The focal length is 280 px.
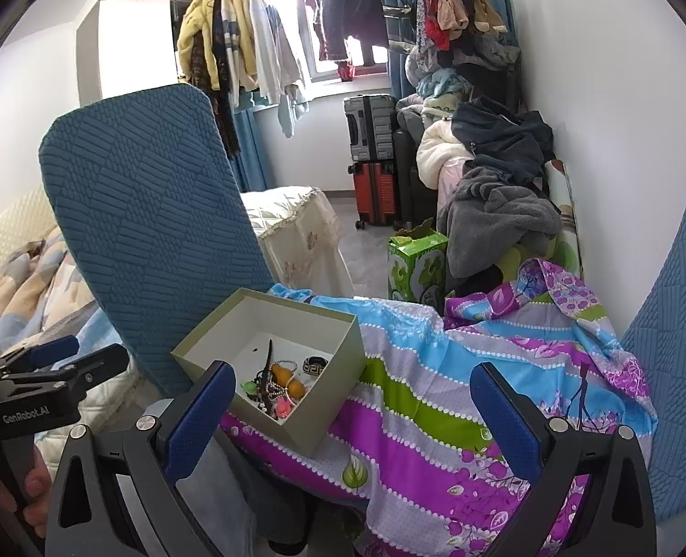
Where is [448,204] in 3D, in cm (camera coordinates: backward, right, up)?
(-88.5, 35.7, 25.3)

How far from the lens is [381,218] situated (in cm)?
172.8

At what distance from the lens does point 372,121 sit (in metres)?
1.38

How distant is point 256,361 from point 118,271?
0.925 feet

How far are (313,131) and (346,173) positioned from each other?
17.96 inches

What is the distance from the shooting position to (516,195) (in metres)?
0.61

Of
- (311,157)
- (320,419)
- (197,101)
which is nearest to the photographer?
(320,419)

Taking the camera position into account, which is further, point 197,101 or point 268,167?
point 268,167

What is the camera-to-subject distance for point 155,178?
1.159ft

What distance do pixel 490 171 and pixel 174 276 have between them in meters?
0.85

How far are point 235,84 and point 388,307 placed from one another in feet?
4.11

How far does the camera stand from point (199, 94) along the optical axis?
15.45 inches

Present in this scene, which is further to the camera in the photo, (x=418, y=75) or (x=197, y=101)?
(x=418, y=75)

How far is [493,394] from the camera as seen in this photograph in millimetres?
79

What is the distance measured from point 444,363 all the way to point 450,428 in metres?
0.11

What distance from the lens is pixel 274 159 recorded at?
7.745 ft

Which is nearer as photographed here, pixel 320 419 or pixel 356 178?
pixel 320 419

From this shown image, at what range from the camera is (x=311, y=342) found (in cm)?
46.7

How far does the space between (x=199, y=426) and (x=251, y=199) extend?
2.672ft

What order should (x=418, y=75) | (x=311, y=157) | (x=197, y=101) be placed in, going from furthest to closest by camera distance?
1. (x=311, y=157)
2. (x=418, y=75)
3. (x=197, y=101)

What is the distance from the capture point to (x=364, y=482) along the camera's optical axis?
0.27 meters

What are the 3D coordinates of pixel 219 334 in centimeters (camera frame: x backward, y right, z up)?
(-45.0, -21.5, -9.7)

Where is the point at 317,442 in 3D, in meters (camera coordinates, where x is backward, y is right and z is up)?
(-0.320, -0.034, -0.212)
